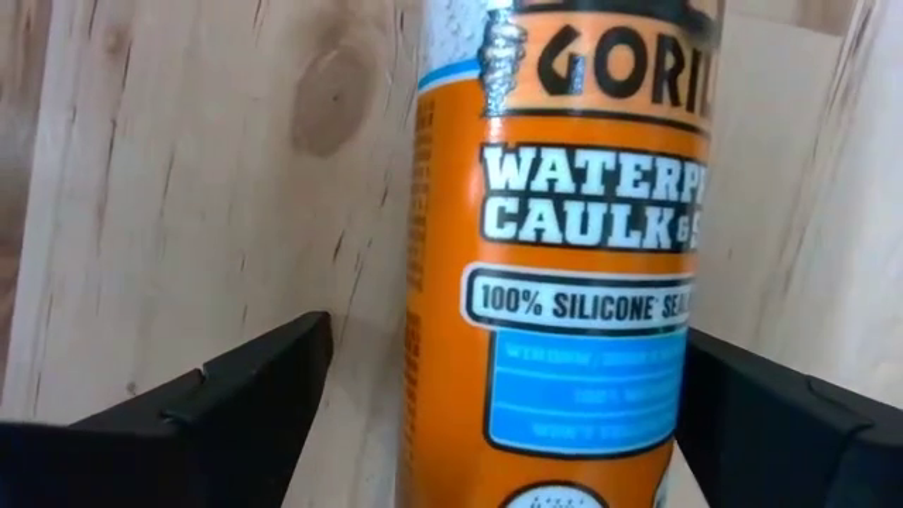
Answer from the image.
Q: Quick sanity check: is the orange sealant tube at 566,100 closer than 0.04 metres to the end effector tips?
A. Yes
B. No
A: B.
